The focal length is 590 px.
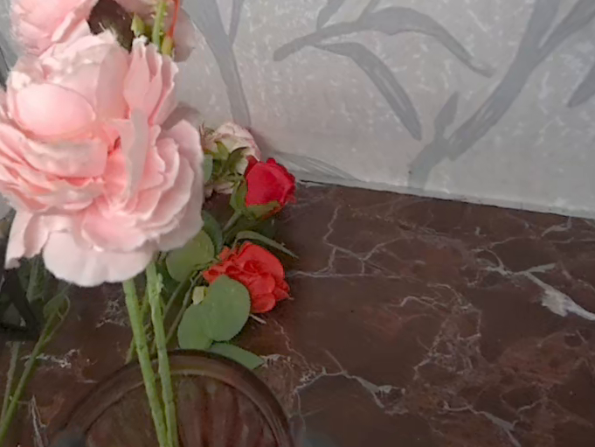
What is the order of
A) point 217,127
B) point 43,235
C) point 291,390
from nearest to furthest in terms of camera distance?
point 43,235, point 291,390, point 217,127

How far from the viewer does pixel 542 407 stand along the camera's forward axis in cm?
47.5

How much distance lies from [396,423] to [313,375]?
0.07 meters

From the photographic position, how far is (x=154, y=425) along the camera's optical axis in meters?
0.25

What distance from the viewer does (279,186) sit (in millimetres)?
572

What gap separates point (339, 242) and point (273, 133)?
17.1cm

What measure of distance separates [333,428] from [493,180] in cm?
30.1

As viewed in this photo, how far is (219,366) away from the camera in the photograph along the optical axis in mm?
250

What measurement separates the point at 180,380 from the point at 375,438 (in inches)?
9.84

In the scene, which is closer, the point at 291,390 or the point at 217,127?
the point at 291,390

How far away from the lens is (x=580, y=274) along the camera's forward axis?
555 millimetres

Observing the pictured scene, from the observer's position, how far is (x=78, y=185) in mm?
162

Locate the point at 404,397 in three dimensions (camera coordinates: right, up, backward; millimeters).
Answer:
(72, -116, -488)

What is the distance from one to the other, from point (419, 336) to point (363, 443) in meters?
0.10

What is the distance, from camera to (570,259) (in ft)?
1.86

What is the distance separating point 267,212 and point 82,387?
0.722ft

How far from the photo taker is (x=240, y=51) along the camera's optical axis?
0.65m

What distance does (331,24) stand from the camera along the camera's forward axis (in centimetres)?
59.8

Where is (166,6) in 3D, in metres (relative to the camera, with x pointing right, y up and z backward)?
(-0.051, 0.078, -0.215)

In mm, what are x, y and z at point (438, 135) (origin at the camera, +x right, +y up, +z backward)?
(137, 89, -638)

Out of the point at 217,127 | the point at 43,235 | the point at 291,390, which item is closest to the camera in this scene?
the point at 43,235
